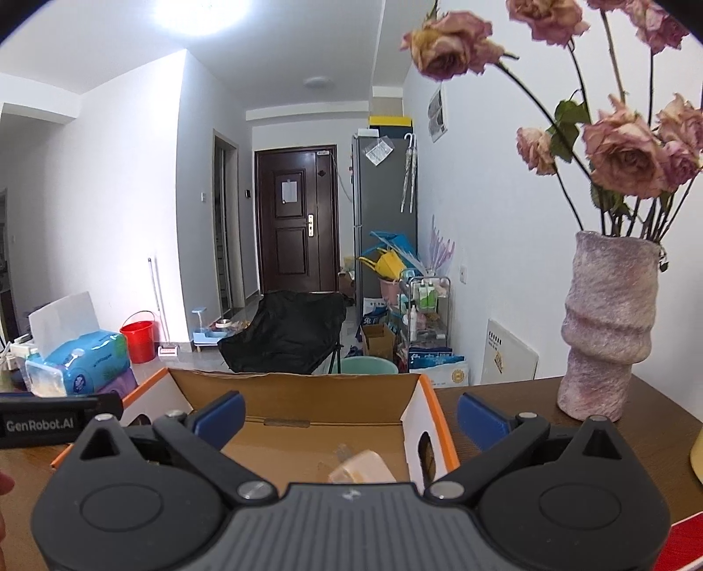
depth order the point at <282, 216> vs the point at <367, 177> - farther: the point at <282, 216>
nearer item, the point at <396, 130> vs the point at <496, 65>: the point at <496, 65>
more remote of the point at <593, 179> and the point at <204, 164>: the point at <204, 164>
